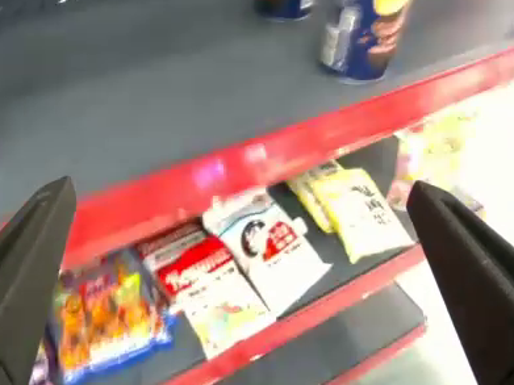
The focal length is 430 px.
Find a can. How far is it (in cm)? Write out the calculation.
Location: (368, 15)
Edges: (335, 6), (401, 31)
Size in the image = √((401 - 335)² + (31 - 6)²) = 71 px
True size ≈ 6.1 cm
Depth = focal length × true size / size in the image = 430 × 6.1 / 71 = 36.9 cm
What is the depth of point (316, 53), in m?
0.424
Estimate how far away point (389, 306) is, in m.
1.171
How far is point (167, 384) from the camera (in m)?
0.630
